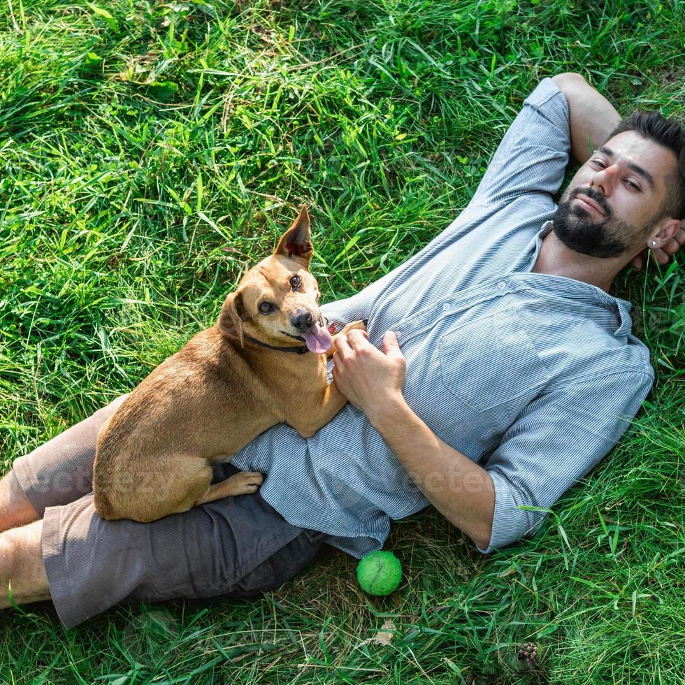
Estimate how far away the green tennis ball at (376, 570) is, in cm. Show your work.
Opposite edges: (356, 573), (402, 573)
Physical size: about 21.9 cm
Apparent size = 402 - 356 = 46 px
Focal length: about 790 px
Depth = focal length * physical size / apparent size = 790 * 21.9 / 46 = 376.1 cm
